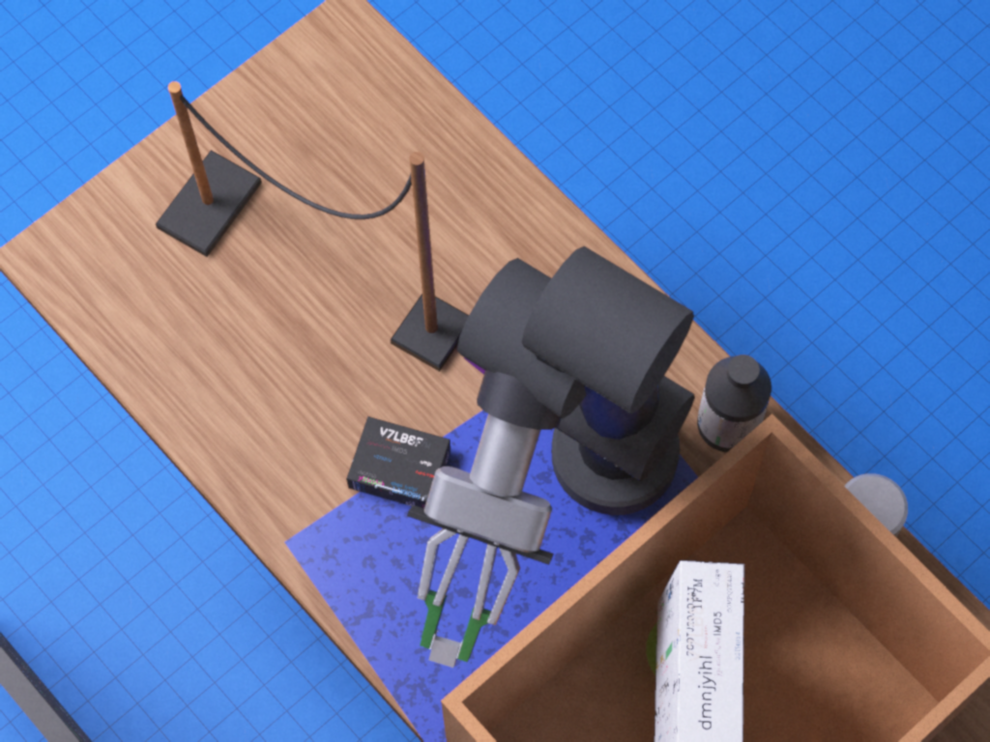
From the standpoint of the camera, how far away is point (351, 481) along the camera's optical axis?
210.3 centimetres

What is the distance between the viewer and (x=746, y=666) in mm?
2055

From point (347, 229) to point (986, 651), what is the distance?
2.656 ft

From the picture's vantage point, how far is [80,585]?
2.959 meters

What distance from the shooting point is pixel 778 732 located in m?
2.030

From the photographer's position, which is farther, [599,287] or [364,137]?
[364,137]

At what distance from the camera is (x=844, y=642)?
6.769 feet

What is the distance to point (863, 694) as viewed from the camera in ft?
6.706

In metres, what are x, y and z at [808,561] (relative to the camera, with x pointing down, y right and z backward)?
(0.188, 0.309, -2.075)

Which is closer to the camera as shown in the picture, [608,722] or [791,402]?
[608,722]

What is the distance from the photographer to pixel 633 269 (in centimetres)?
221.7

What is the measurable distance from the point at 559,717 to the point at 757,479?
0.299 m

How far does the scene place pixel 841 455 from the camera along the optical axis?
3024mm

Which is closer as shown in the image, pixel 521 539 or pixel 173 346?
pixel 521 539

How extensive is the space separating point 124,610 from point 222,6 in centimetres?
98.2

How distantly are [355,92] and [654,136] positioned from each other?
3.288 feet

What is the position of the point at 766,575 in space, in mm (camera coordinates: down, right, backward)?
(203, 269, -2089)
